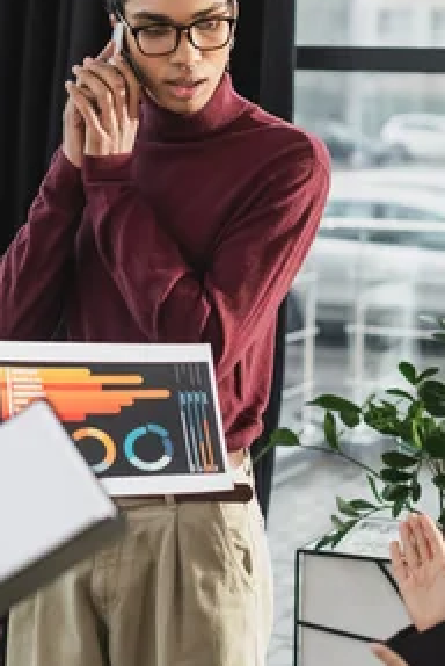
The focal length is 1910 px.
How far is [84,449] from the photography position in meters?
2.42

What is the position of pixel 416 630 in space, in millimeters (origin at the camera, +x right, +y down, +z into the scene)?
(205, 313, 2026)

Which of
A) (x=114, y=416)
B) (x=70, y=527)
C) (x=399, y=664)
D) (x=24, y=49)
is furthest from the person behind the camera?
(x=24, y=49)

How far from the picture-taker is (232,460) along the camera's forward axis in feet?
8.79

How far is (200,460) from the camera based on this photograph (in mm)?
2473

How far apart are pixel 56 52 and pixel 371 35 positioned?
0.61 metres

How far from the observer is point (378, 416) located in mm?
2668

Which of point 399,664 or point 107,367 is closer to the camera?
point 399,664

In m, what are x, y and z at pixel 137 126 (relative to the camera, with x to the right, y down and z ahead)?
(-0.12, -0.30, 2.72)

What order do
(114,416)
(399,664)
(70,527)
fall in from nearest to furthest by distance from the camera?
(70,527), (399,664), (114,416)

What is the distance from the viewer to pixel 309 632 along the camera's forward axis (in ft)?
9.45

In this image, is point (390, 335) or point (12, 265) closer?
point (12, 265)

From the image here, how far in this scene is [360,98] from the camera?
3678mm

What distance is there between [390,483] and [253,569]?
1.17 feet

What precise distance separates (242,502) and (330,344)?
44.6 inches

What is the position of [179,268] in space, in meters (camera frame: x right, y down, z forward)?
(-0.06, -0.09, 2.56)

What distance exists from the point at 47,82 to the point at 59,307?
1.00 m

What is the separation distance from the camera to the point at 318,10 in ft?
12.1

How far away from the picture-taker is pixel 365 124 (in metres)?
3.68

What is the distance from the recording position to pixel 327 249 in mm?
3734

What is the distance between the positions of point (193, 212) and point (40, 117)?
1042mm

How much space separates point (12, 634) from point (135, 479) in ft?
1.52

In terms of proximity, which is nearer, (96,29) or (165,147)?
(165,147)
